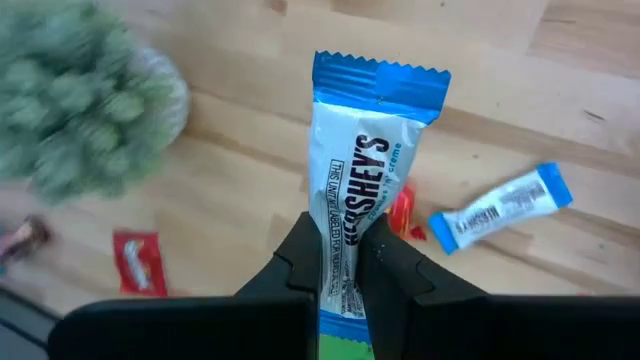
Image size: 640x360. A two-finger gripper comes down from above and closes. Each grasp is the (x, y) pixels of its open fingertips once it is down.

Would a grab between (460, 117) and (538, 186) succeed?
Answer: No

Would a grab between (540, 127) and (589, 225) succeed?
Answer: No

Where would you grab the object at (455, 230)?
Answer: [[477, 176], [510, 235]]

